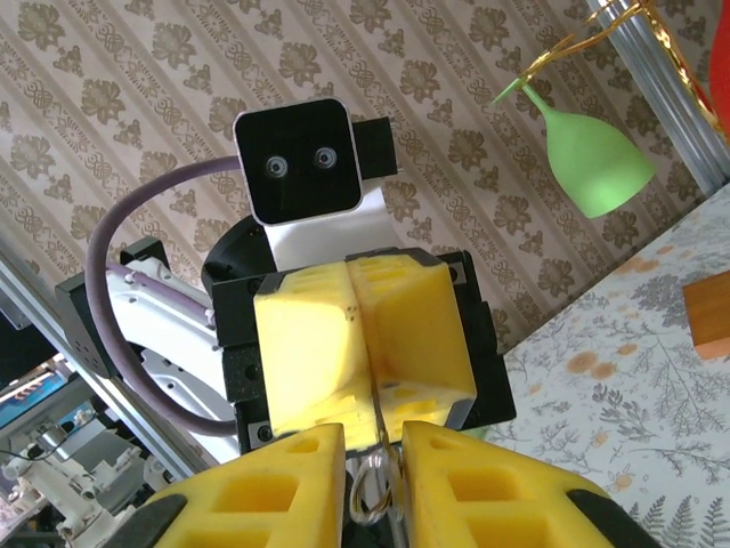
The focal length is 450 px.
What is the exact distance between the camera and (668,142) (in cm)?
76.3

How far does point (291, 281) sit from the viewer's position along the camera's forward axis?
0.410ft

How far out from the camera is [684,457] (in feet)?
1.194

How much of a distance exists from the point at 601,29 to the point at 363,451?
2.780 ft

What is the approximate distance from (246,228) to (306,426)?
16.3cm

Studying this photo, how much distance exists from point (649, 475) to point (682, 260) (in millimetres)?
352

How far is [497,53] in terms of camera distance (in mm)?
728

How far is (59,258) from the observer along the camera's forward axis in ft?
2.408

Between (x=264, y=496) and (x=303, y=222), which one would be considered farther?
(x=303, y=222)

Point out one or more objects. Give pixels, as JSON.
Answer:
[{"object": "padlock", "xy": [367, 493]}, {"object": "key", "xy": [395, 483]}]

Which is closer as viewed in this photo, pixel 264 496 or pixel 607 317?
pixel 264 496

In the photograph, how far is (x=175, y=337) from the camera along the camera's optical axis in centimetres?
33.4

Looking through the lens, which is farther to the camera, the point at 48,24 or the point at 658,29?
the point at 48,24

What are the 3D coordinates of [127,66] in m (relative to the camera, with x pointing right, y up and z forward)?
(-0.387, 0.332, 0.707)

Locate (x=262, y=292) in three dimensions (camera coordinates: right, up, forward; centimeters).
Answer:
(-2.7, -0.5, 11.4)

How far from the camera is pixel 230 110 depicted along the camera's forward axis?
28.33 inches

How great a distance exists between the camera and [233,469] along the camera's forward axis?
0.071m

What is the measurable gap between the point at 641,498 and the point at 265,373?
388mm
